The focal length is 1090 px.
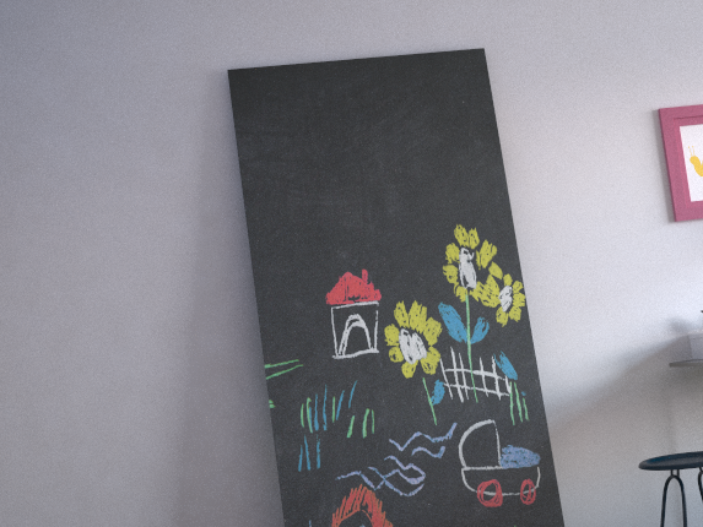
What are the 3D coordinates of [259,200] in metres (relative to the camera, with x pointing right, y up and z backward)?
(-0.32, 0.22, -3.86)

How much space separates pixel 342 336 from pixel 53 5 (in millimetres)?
1568

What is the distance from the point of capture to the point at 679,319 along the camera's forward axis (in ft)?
13.3

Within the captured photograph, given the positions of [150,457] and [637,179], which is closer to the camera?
[150,457]

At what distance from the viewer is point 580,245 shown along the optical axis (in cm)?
406

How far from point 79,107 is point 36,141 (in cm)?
19

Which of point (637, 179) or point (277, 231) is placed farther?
point (637, 179)

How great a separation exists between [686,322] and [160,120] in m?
2.09

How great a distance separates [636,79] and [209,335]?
6.20 feet

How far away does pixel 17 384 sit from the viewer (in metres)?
3.78

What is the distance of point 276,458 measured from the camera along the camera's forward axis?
12.1ft

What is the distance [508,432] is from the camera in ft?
12.4

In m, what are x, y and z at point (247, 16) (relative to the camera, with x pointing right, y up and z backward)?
(-0.38, 0.90, -4.01)

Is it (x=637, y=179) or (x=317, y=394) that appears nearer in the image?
(x=317, y=394)

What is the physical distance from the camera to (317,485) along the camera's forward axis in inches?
145

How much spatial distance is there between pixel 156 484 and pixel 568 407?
151 centimetres

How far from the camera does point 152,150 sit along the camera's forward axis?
392 cm

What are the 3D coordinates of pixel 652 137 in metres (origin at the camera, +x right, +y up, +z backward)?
(1.16, 0.48, -4.13)

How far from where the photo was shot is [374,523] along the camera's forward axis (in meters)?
3.67

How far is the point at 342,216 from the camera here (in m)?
3.88

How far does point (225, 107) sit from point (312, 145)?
35 cm
